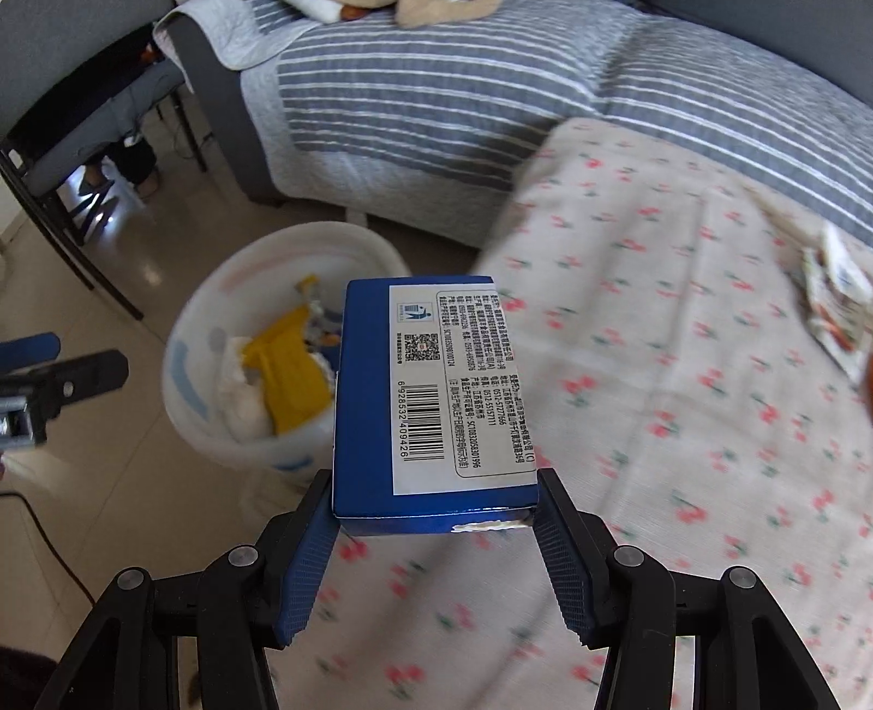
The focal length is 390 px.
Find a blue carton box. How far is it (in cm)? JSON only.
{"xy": [431, 439], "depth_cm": 10.7}
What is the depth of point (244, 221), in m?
0.897
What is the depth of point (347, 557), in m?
0.168
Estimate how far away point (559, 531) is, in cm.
8.5
